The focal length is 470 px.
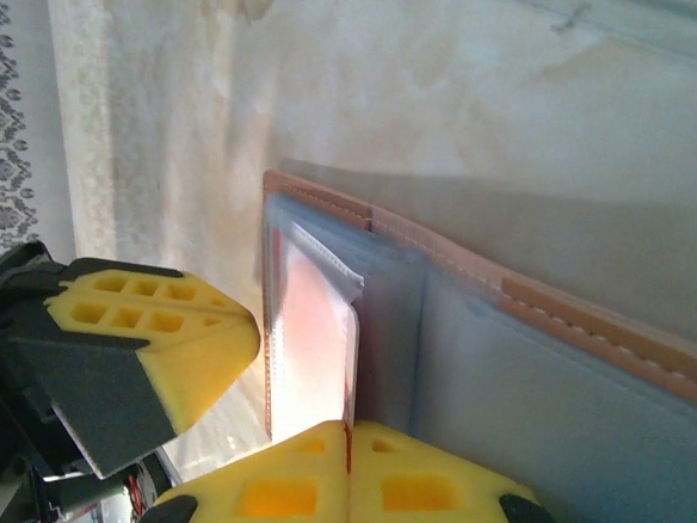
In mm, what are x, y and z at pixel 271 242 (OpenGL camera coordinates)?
(-23, 6, -143)

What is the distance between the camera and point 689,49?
0.207ft

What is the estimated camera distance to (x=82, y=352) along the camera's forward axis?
131 mm

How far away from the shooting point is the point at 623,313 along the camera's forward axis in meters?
0.074

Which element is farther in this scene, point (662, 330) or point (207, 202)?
point (207, 202)

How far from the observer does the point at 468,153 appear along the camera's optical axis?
0.094m

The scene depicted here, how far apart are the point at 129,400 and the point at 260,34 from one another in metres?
0.123

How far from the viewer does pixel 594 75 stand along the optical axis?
73 millimetres

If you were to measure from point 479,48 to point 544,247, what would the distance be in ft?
0.130

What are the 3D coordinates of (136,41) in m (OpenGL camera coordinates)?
(-0.121, 0.126, -0.267)

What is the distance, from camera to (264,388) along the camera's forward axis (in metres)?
0.184

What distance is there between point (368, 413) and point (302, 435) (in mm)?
24

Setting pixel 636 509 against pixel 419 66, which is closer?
pixel 636 509

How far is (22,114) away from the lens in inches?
22.52

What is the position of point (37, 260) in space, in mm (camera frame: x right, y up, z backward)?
(-127, 0, -190)

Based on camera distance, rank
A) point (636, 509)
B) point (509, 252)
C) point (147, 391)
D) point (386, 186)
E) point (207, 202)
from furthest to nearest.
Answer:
1. point (207, 202)
2. point (147, 391)
3. point (386, 186)
4. point (509, 252)
5. point (636, 509)

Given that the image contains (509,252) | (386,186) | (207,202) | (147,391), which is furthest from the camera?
(207,202)

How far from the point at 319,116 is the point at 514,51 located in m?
0.063

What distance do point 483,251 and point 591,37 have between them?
0.040m

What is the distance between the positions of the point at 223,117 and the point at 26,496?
356 millimetres

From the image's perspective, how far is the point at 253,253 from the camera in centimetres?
17.9

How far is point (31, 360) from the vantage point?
0.426 feet
